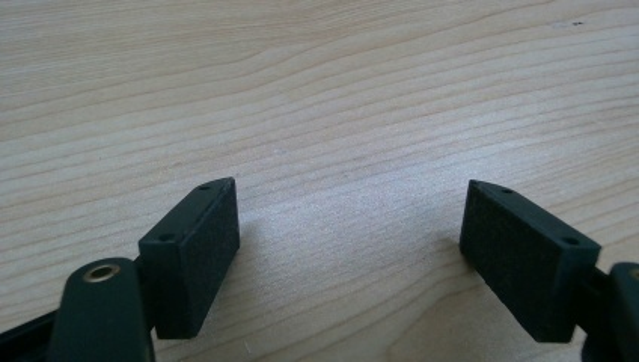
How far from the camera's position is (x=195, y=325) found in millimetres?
67

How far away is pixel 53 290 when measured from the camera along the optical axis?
0.098m

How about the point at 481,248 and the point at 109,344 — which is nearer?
the point at 109,344

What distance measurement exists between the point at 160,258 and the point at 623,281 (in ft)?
0.294

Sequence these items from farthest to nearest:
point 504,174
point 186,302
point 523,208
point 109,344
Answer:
point 504,174, point 523,208, point 186,302, point 109,344

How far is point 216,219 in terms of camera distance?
0.079 meters

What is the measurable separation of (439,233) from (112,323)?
3.77 inches

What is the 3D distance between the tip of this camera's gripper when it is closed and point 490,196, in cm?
4.4

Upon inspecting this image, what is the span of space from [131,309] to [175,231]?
0.018 m

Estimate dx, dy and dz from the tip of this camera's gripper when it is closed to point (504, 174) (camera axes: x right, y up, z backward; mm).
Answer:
(61, 10, -10)

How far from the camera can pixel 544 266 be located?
7.8 cm

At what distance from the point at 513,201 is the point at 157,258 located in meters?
0.092

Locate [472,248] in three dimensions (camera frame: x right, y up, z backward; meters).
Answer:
(0.053, -0.023, -0.113)

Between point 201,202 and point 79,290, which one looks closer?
point 79,290

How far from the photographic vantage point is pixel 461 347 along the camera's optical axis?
0.094 metres

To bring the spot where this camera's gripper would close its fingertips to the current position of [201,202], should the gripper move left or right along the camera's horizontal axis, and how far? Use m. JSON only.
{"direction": "left", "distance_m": 0.038}

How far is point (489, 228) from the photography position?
0.094 meters

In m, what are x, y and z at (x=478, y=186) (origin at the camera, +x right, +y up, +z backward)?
(0.062, -0.002, -0.127)

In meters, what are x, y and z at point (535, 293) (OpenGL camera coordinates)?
(0.054, -0.028, -0.081)

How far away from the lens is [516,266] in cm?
8.7

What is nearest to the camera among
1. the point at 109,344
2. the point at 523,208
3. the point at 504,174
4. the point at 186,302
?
the point at 109,344

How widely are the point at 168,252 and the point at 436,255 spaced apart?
82mm

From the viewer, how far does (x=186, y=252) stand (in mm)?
63

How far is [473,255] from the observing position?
0.112 metres

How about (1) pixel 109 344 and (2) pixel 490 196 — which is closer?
(1) pixel 109 344

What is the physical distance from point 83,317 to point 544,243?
94mm
